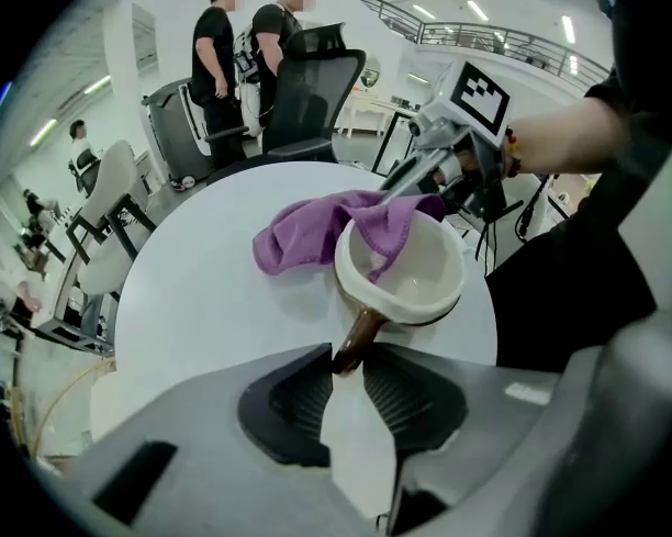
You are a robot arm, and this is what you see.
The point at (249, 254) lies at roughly 196 mm from the camera.
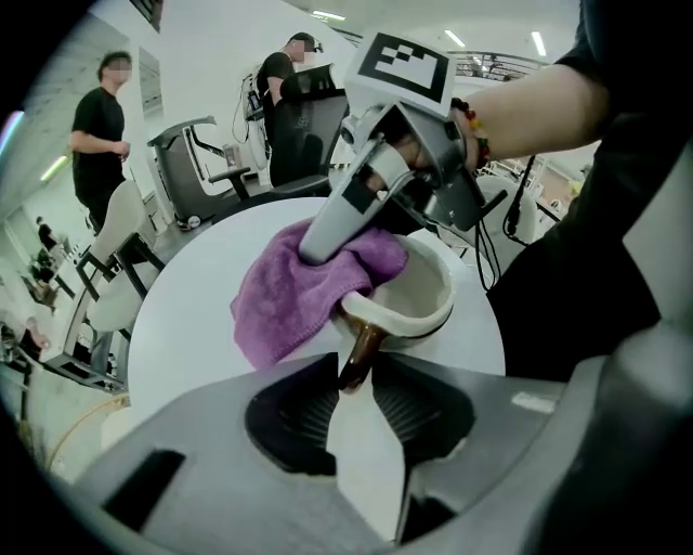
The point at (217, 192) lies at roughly 1422 mm from the camera.
